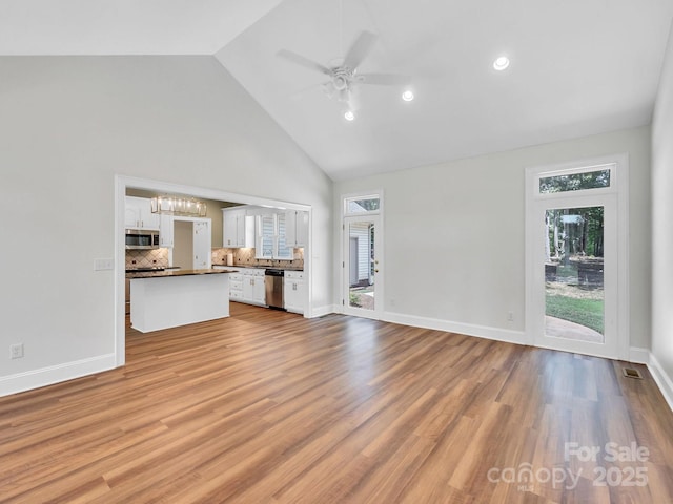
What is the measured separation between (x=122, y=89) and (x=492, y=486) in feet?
16.3

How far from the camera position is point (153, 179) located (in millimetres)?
3848

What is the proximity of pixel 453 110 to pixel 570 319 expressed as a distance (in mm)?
3189

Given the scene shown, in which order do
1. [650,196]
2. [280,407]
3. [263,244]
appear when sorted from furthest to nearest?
[263,244] → [650,196] → [280,407]

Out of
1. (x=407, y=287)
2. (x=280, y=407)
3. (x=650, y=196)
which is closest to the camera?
(x=280, y=407)

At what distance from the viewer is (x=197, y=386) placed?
307cm

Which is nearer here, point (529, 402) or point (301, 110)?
point (529, 402)

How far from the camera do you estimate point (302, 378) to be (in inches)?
129

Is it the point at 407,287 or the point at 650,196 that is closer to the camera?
the point at 650,196

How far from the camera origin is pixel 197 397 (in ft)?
9.36

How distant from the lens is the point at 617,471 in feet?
6.29

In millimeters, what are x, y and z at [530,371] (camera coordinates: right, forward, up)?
(2164, 3482, -1331)

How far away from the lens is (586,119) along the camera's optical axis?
378 cm

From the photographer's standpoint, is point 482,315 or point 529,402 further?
point 482,315

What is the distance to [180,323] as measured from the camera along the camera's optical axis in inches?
216

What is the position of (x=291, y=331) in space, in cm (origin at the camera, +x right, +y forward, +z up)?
(-74, 520, -132)

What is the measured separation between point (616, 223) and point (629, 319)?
1166 millimetres

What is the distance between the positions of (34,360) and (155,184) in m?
2.19

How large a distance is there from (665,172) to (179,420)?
481 centimetres

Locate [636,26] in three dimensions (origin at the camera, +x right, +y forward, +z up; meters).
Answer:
(2.70, 2.80, 2.03)

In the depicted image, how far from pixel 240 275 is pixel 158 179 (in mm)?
4382

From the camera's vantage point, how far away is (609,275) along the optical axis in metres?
3.86

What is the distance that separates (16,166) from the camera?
116 inches
